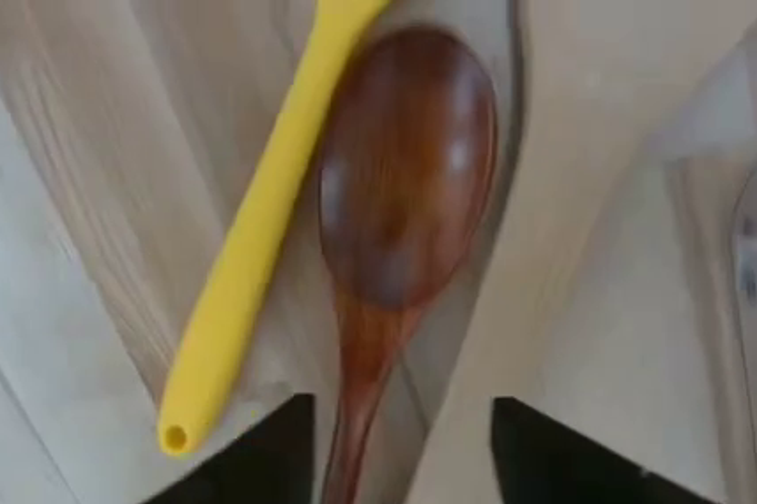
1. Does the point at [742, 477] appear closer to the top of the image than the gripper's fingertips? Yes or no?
no
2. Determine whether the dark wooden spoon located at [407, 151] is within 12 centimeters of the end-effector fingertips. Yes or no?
yes
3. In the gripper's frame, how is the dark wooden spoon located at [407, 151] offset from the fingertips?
right 0.2 centimeters, up 4.6 centimeters and forward 3.9 centimeters
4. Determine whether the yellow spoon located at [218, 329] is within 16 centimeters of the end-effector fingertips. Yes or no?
yes
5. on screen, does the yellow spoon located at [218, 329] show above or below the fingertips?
above
